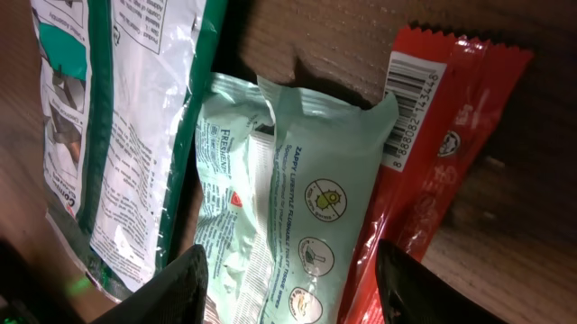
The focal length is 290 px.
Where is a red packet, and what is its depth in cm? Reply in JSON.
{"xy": [453, 75], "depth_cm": 8.1}
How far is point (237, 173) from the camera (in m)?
0.110
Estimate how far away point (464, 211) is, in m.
0.095
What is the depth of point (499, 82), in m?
0.079
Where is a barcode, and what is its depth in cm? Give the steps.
Location: (416, 73)
Endpoints: (391, 167), (419, 59)
Size in pixels = √((419 − 391)² + (167 − 59)²) = 112 px
True size ≈ 3.3 cm
Distance from the camera = focal length × true size / size in pixels = 290 × 3.3 / 112 = 8.5 cm
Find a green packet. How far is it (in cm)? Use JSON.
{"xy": [289, 143], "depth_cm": 9.4}
